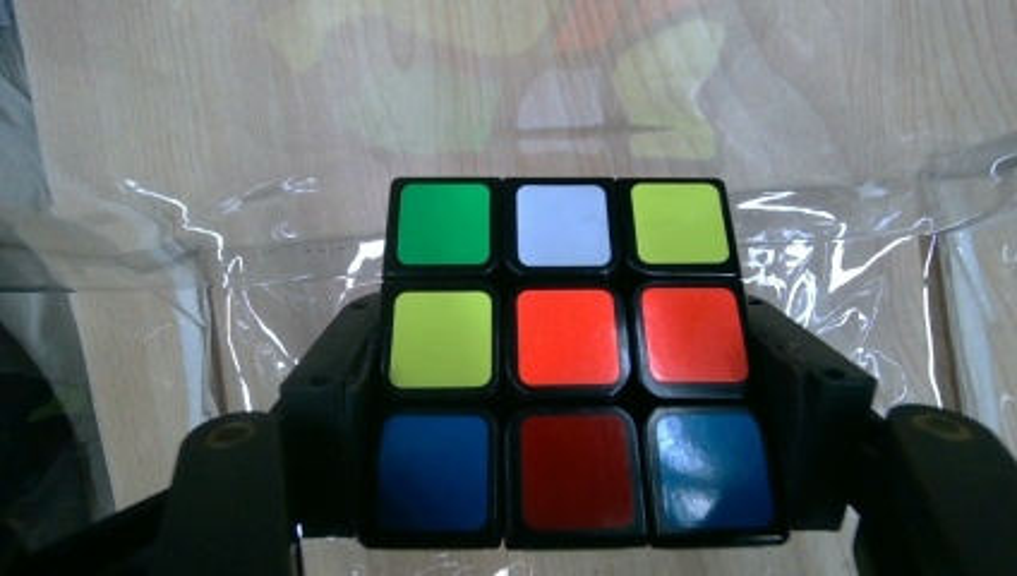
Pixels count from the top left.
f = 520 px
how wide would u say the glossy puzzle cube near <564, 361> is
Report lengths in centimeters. About 5.3 centimeters
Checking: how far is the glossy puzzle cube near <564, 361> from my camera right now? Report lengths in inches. About 2.9 inches
